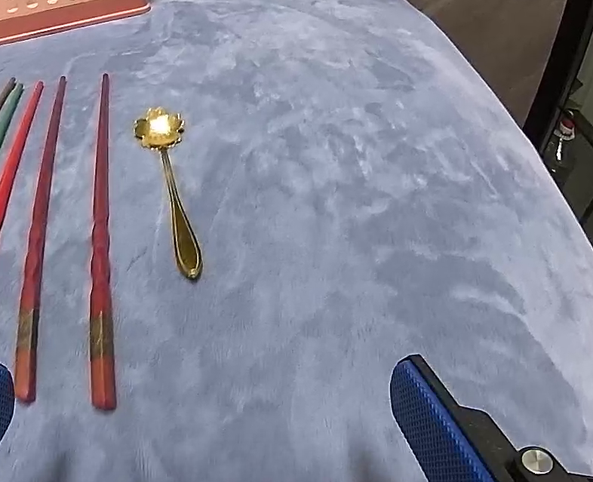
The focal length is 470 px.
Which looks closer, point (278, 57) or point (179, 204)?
point (179, 204)

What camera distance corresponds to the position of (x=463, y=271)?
0.726ft

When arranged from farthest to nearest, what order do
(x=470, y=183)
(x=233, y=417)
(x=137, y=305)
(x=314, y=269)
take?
(x=470, y=183) > (x=314, y=269) > (x=137, y=305) > (x=233, y=417)

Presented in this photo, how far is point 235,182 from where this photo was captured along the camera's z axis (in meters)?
0.24

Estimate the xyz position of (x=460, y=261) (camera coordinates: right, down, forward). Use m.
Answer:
(0.083, 0.010, 0.226)

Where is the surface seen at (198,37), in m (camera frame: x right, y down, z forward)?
(-0.076, -0.170, 0.357)

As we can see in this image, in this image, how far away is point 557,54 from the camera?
3.036 ft

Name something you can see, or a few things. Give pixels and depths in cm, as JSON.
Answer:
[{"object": "gold spoon", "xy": [175, 188], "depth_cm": 23.1}, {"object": "blue cloth", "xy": [351, 219], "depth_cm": 23.4}]

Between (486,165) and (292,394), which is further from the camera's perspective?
(486,165)

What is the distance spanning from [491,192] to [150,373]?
0.21 m

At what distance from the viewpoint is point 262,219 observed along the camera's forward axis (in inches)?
8.84

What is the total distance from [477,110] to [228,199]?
0.703 feet

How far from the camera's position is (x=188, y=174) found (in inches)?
9.43

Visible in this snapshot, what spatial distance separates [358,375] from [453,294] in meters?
0.07

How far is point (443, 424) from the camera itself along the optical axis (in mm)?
89

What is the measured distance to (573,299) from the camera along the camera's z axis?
221 mm

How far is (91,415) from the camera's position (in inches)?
5.86

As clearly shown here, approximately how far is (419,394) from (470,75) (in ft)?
1.13
